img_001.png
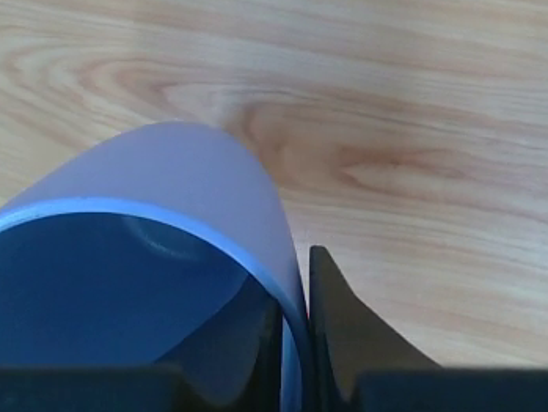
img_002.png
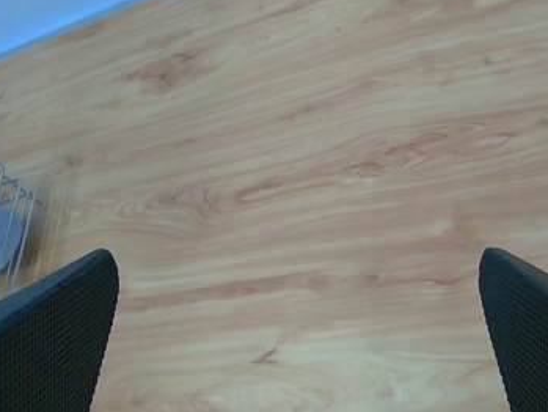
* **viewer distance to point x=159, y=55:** 759 millimeters
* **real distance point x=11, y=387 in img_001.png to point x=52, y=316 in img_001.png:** 120 millimeters
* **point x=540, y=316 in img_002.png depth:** 111 millimeters
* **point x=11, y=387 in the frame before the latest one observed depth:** 34 millimeters
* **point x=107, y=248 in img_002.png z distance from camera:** 661 millimeters
